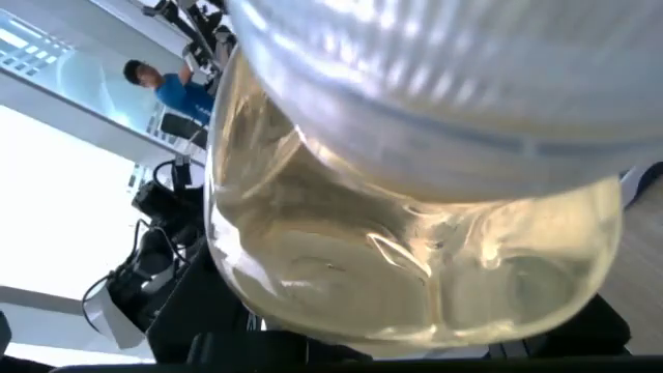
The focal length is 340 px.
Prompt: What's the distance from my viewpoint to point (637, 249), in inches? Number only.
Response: 16.5

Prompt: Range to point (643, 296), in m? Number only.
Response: 0.395

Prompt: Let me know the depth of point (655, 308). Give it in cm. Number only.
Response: 38.4

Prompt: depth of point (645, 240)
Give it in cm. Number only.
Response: 41.7

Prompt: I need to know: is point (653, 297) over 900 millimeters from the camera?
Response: No.

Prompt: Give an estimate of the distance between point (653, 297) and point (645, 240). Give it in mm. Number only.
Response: 70

